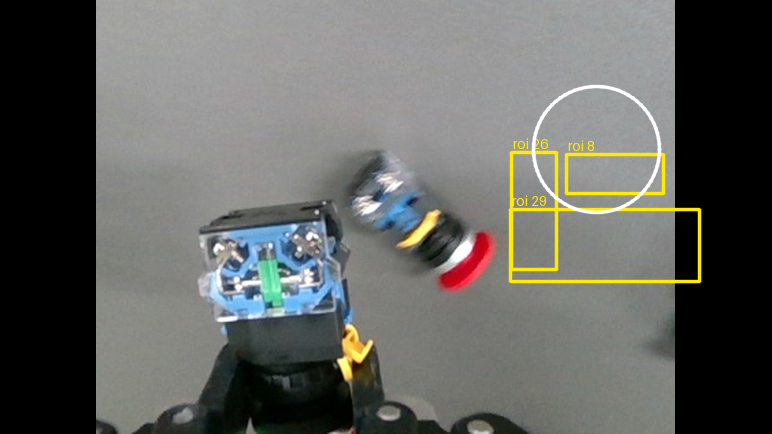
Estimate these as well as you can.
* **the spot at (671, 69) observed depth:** 28.6 cm
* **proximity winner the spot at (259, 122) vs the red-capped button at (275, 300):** The red-capped button at (275, 300)
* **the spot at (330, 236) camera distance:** 14.1 cm
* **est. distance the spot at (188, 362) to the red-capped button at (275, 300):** 22.6 cm
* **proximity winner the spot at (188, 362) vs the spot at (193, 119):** The spot at (193, 119)
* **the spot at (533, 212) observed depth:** 30.7 cm
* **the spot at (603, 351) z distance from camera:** 34.0 cm
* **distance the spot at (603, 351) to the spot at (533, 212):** 10.4 cm
